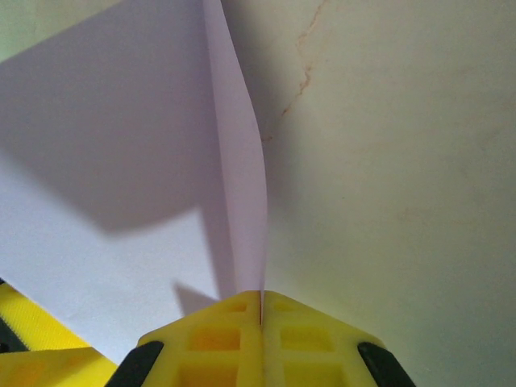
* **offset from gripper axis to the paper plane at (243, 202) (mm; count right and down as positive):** [-6, -21]
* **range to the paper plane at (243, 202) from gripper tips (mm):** 34
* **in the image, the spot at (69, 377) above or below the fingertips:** below
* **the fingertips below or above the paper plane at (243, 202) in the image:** below
